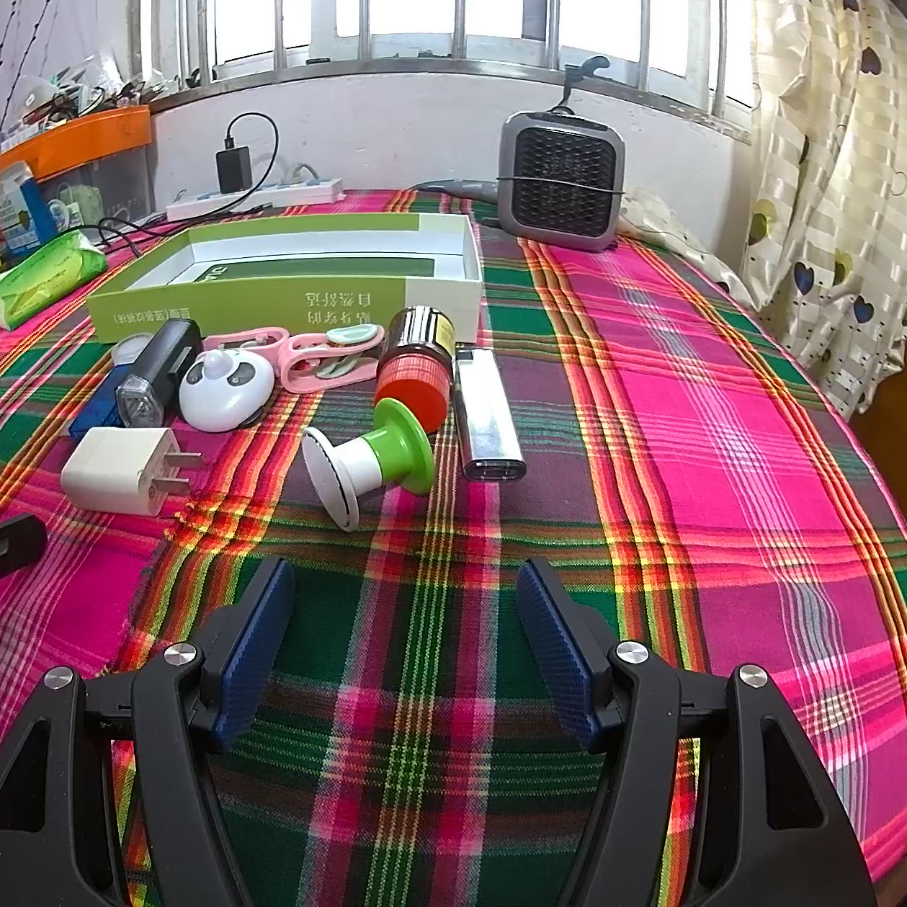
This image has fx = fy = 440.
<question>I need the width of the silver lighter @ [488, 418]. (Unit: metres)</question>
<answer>About 0.021 m.</answer>
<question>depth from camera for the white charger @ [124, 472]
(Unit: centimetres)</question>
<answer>About 13.1 cm.</answer>
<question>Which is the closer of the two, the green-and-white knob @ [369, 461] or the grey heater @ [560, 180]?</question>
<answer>The green-and-white knob.</answer>
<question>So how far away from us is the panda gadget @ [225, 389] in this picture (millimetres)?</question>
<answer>About 170 mm.</answer>
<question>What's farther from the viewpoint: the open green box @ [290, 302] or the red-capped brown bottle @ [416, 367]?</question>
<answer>The open green box.</answer>
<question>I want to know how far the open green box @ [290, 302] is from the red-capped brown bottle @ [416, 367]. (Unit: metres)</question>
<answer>About 0.097 m.</answer>
